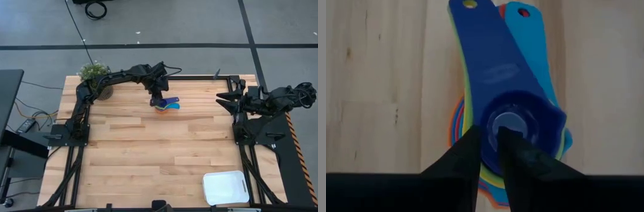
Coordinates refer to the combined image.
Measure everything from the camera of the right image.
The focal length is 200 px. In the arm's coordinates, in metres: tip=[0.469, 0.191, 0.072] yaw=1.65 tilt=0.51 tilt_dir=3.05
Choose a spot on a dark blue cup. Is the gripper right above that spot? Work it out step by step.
Dark blue cup: at (523, 121)
Where the gripper would land: (490, 137)
Error right in the image: about 0.022 m
Error up in the image: about 0.009 m
Image right, in the arm's axes = (cos(yaw), sin(yaw)) = (cos(1.65), sin(1.65)) = (-0.079, 0.997)
Image up, in the arm's axes = (-sin(yaw), cos(yaw)) = (-0.997, -0.079)
Move = error right * image right + error up * image up = 0.022 * (-0.079, 0.997) + 0.009 * (-0.997, -0.079) = (-0.011, 0.021) m
New position = tip + move = (0.469, 0.191) + (-0.011, 0.021) = (0.458, 0.212) m
Length of the move = sqrt((-0.011)^2 + 0.021^2) = 0.024 m
Lined up (within 0.02 m)? 0.024 >= 0.02, so no
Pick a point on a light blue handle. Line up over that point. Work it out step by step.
Light blue handle: at (535, 45)
Where the gripper would land: (490, 137)
Error right in the image: about 0.032 m
Error up in the image: about 0.060 m
Image right, in the arm's axes = (cos(yaw), sin(yaw)) = (cos(1.65), sin(1.65)) = (-0.079, 0.997)
Image up, in the arm's axes = (-sin(yaw), cos(yaw)) = (-0.997, -0.079)
Move = error right * image right + error up * image up = 0.032 * (-0.079, 0.997) + 0.060 * (-0.997, -0.079) = (-0.062, 0.027) m
New position = tip + move = (0.469, 0.191) + (-0.062, 0.027) = (0.407, 0.218) m
Length of the move = sqrt((-0.062)^2 + 0.027^2) = 0.068 m
Lined up before moving (within 0.02 m)? 0.068 >= 0.02, so no
